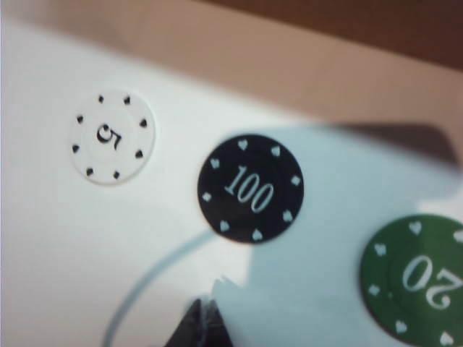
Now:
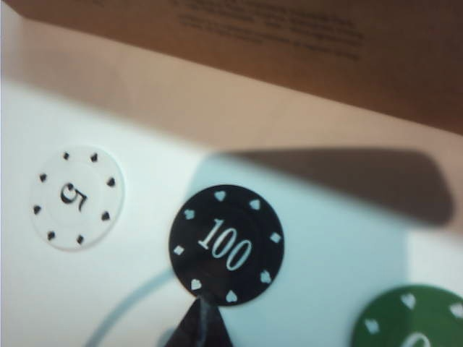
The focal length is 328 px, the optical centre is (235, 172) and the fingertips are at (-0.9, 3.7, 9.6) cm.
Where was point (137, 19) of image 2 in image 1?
out of view
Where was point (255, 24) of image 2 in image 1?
out of view
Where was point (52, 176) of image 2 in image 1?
[88, 118]
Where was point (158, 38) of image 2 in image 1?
out of view
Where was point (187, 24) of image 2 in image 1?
out of view
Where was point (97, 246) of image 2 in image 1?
[131, 182]
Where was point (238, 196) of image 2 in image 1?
[260, 145]
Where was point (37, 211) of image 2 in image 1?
[75, 150]
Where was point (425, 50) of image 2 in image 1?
out of view
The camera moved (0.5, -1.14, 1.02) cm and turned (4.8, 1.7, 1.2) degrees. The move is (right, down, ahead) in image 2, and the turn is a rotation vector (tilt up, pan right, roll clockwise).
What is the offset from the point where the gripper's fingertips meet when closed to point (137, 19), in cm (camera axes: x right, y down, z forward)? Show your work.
Match in image 1: out of view, so can't triangulate
Depth ~ 11.5 cm
Right of the camera = (x - centre x) * depth / focal length = (137 - 235) * 11.5 / 328 = -3.4 cm
Down from the camera = (y - centre y) * depth / focal length = (19 - 172) * 11.5 / 328 = -5.4 cm
From the fingertips = (right, down, depth) - fingertips = (-3.4, -5.4, 11.5) - (-0.9, 3.7, 9.6) = (-2.5, -9.1, 1.9) cm
Would the fingertips close on that exact spot? no
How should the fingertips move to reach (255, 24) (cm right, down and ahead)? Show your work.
Match in image 1: out of view, so can't triangulate
Depth ~ 9.2 cm
Right of the camera = (x - centre x) * depth / focal length = (255 - 235) * 9.2 / 328 = 0.6 cm
Down from the camera = (y - centre y) * depth / focal length = (24 - 172) * 9.2 / 328 = -4.2 cm
From the fingertips = (right, down, depth) - fingertips = (0.6, -4.2, 9.2) - (-0.9, 3.7, 9.6) = (1.5, -7.9, -0.4) cm
Would the fingertips close on that exact spot? no
